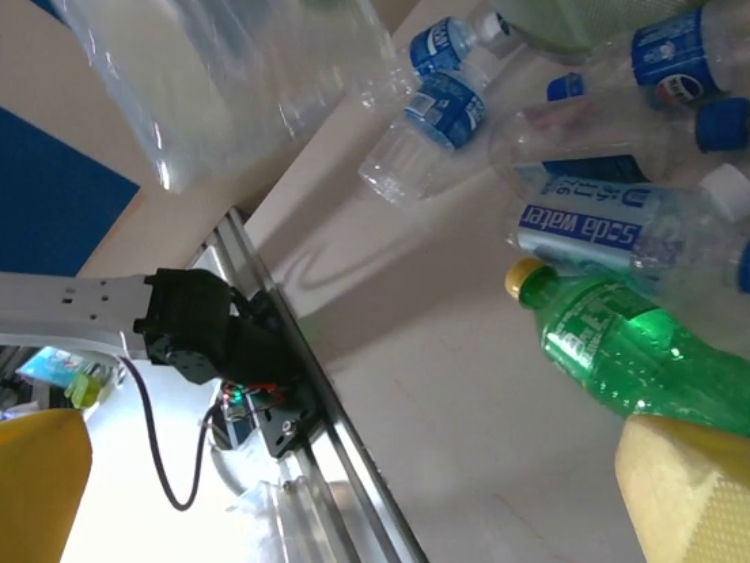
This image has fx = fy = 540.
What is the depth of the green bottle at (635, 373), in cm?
28.0
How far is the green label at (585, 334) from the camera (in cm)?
29.9
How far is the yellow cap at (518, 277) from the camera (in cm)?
34.7
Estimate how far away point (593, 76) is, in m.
0.38
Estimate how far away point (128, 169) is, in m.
0.71
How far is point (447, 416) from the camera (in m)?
0.39
